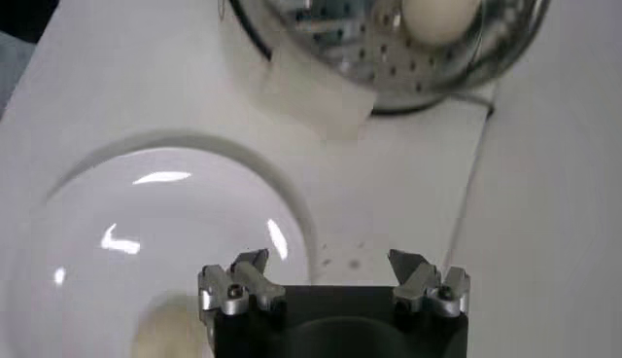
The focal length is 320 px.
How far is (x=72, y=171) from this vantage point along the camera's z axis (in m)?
0.357

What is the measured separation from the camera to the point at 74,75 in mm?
361

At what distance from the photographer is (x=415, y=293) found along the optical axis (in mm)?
153

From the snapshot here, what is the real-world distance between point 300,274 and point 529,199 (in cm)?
31.3

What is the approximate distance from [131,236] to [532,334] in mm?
467

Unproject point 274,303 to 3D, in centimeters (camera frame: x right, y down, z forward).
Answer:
(-1.8, 5.5, 14.7)

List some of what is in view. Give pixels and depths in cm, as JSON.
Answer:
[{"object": "steamer", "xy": [390, 49], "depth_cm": 31.6}, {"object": "plate", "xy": [146, 243], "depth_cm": 37.4}]

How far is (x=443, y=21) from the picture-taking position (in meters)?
0.301

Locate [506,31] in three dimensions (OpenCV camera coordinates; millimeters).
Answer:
(171, -134, 283)

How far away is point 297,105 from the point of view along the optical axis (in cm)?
38.2

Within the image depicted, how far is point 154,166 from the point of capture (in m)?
0.364

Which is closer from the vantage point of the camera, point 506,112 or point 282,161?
point 282,161

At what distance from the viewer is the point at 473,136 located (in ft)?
1.734

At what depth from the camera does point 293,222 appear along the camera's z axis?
15.86 inches

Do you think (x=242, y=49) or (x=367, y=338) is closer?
(x=367, y=338)

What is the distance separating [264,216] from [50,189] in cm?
23.7

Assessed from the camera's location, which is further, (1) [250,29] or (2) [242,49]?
(2) [242,49]

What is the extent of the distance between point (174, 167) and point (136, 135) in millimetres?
62
